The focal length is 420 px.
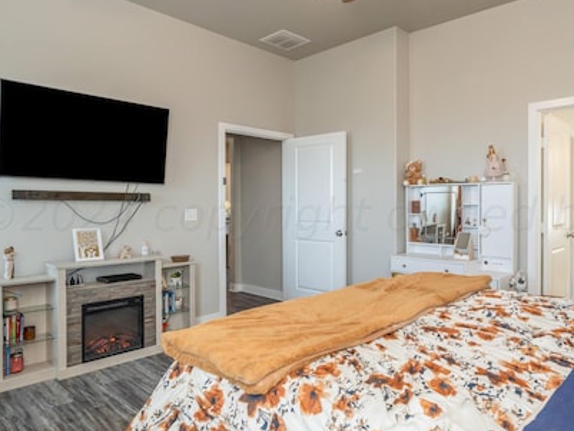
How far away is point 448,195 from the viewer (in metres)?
3.85

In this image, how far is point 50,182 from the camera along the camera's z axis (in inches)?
140

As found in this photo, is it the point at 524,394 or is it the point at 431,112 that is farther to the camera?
the point at 431,112

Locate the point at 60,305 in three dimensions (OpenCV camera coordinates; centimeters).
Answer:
(-160, 65, 328)

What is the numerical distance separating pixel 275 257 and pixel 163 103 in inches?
95.9

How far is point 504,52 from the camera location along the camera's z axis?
11.6ft

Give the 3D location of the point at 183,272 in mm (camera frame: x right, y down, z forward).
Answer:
(-959, 551, 4193)

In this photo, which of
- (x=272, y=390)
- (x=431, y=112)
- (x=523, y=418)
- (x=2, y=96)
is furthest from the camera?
(x=431, y=112)

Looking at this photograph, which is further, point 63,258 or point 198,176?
point 198,176

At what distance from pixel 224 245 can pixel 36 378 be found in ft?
6.19

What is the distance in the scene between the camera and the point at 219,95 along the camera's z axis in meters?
4.52

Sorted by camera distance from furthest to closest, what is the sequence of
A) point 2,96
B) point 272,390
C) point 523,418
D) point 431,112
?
point 431,112, point 2,96, point 272,390, point 523,418

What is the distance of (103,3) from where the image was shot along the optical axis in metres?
3.80

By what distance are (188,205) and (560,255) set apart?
368 cm

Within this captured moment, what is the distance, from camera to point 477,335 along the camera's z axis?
1563 millimetres

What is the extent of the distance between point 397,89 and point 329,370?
3.48 meters

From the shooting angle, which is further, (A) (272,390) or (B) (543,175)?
(B) (543,175)

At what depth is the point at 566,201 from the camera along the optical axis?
385cm

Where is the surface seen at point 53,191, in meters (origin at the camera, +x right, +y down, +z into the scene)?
(-1.78, -0.19, 3.54)

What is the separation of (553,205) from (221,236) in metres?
3.28

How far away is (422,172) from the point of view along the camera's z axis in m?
4.17

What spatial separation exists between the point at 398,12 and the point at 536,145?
175 centimetres

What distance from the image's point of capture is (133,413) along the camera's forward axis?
2697 millimetres
